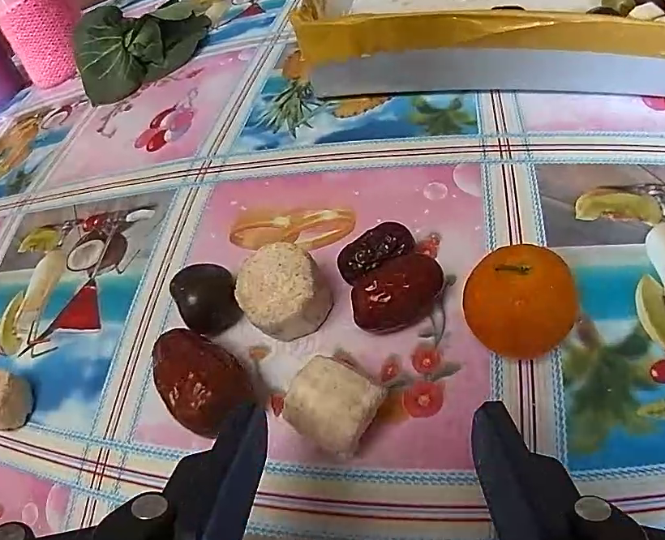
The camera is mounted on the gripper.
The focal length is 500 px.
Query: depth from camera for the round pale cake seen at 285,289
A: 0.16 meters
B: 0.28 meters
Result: A
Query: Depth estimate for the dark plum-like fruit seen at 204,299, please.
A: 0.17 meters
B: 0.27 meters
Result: A
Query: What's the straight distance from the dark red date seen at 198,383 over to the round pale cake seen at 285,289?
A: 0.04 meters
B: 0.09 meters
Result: A
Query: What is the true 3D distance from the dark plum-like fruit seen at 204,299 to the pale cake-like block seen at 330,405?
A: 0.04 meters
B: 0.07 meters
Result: B
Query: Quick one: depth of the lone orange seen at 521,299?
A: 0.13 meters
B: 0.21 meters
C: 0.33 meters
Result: A
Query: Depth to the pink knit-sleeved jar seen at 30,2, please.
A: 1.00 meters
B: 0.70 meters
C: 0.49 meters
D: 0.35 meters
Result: D
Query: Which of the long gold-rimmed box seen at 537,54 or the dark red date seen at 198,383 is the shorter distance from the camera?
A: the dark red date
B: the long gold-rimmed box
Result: A
